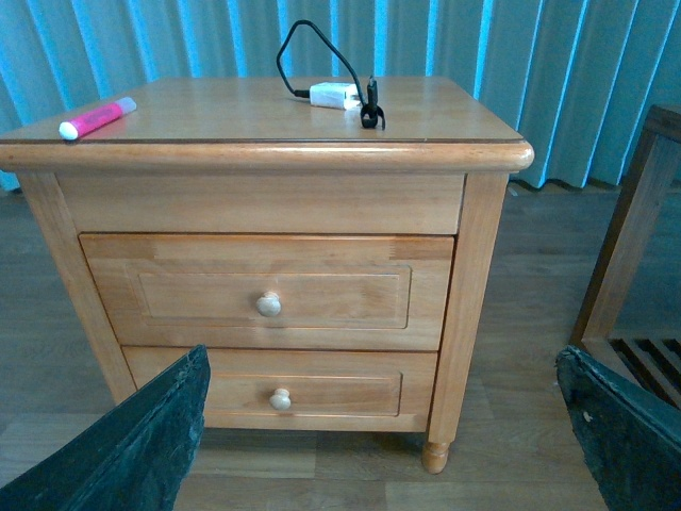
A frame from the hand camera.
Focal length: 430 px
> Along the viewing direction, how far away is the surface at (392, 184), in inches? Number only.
14.9
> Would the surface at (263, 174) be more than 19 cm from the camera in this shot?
yes
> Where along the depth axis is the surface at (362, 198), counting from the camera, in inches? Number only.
15.3
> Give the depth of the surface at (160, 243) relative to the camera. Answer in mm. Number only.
421
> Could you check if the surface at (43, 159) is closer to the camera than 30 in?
yes
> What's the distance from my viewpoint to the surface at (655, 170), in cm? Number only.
59.5
